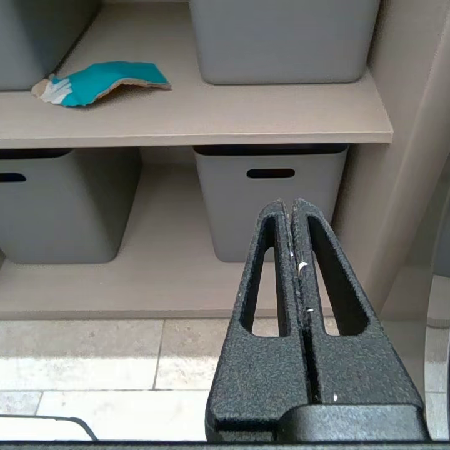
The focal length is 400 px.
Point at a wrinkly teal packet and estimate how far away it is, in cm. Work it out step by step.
Location: (77, 89)
Endpoints: (34, 95), (159, 71)
Size in the image = √((159 − 34)² + (95 − 71)²) = 127 px
Physical size ≈ 17.8 cm
Depth = focal length × physical size / size in the image = 400 × 17.8 / 127 = 56.1 cm
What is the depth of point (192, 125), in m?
0.512
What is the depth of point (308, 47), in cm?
52.5
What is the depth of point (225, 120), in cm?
51.6
